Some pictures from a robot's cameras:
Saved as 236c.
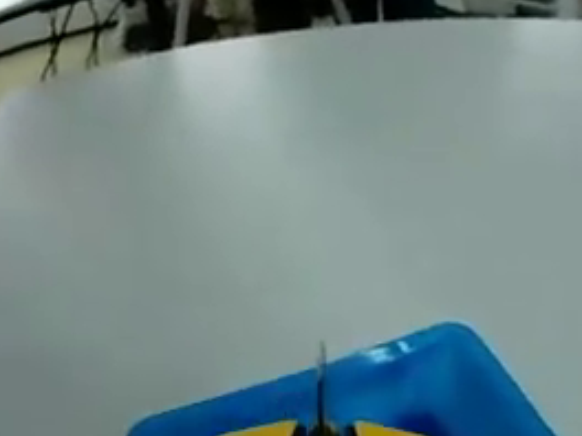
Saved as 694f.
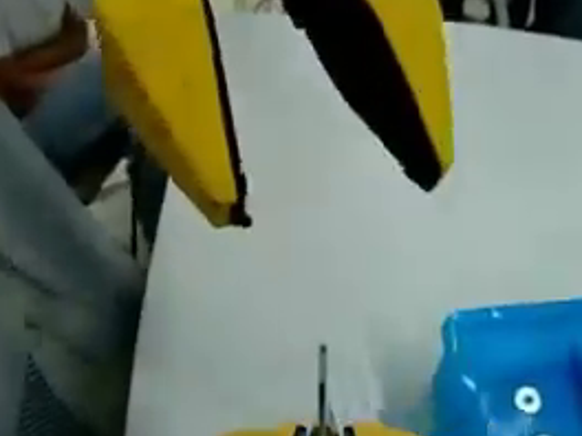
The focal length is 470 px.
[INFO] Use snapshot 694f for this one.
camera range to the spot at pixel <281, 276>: 11.7 inches.
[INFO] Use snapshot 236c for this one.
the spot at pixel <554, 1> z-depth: 61.7 inches.
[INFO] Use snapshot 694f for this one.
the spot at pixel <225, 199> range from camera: 2.7 inches.
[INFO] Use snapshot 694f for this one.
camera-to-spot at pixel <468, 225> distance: 13.1 inches.
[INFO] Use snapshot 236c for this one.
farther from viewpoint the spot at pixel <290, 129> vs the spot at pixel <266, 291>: The spot at pixel <290, 129>.
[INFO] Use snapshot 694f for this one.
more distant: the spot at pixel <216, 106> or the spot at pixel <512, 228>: The spot at pixel <512, 228>.
